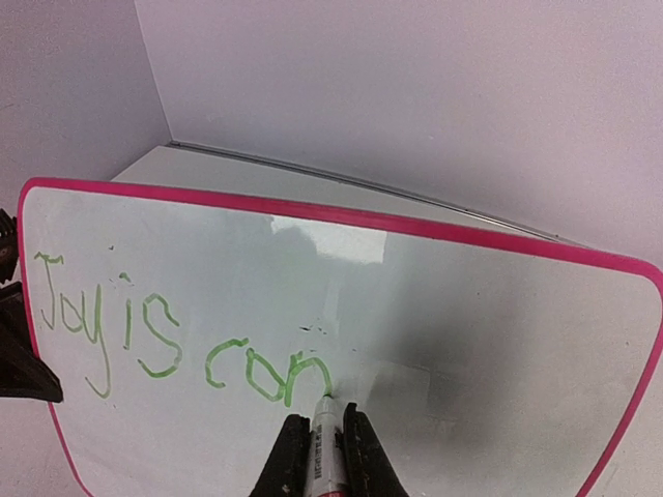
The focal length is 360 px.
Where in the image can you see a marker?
(325, 414)

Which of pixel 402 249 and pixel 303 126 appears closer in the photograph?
pixel 402 249

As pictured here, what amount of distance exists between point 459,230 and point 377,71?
426mm

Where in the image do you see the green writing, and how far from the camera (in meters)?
[171,342], 0.156 meters

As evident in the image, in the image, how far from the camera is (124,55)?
61.5 centimetres

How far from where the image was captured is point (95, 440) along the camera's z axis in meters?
0.19

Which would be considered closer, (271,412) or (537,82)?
(271,412)

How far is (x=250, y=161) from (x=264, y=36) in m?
0.25

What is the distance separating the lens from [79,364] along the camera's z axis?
18.0 cm

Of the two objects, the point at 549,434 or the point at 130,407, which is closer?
the point at 549,434

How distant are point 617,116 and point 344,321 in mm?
451

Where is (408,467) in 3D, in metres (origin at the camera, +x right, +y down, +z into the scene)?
(0.038, 0.097, 0.138)

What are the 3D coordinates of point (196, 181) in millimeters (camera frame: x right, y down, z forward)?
(-233, -128, 622)

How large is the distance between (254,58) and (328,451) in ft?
2.01

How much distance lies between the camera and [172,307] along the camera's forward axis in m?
0.15

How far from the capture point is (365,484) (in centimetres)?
6.1

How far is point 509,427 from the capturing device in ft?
0.41

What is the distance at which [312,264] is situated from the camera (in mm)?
133

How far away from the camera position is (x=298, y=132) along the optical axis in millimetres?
609
